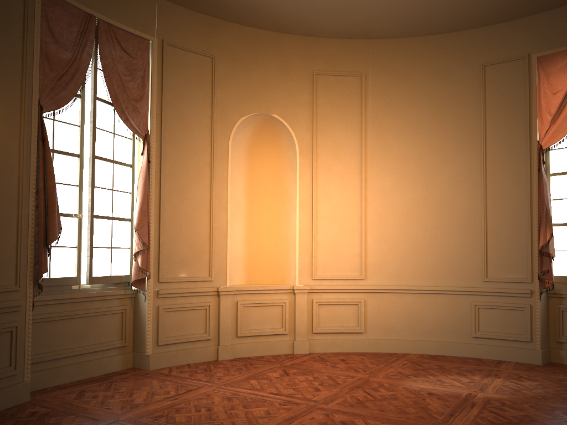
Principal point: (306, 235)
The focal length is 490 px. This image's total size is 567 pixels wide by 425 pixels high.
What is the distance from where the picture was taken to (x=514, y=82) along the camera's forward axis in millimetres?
6140

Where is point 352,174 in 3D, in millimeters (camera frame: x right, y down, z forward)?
(635, -830, 6661)

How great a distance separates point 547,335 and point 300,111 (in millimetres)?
4225

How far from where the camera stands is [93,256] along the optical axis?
5.09 metres

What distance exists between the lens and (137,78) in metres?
5.41

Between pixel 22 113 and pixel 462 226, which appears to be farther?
pixel 462 226

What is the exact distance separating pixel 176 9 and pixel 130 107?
1.41 m

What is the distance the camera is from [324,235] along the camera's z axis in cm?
659

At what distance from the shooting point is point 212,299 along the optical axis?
602cm

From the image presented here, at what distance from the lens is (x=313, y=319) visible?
6.50 m

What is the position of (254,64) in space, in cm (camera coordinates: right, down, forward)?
(-67, -223, 641)

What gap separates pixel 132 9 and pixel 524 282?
18.2 ft

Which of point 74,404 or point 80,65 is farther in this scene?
point 80,65

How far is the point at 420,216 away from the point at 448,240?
1.59ft

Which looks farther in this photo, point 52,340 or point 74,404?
point 52,340

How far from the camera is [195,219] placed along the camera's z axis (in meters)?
5.92

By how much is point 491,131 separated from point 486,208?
3.20 feet

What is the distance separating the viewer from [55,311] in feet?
15.8

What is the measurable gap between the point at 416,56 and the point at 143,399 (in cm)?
538

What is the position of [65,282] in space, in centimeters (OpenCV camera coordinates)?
(-241, 47, 490)

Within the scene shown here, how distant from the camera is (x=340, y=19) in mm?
6199

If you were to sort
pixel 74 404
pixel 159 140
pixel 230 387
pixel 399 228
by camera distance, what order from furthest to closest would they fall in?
pixel 399 228 > pixel 159 140 > pixel 230 387 > pixel 74 404

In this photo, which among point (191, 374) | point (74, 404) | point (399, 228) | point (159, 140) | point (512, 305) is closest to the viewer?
point (74, 404)
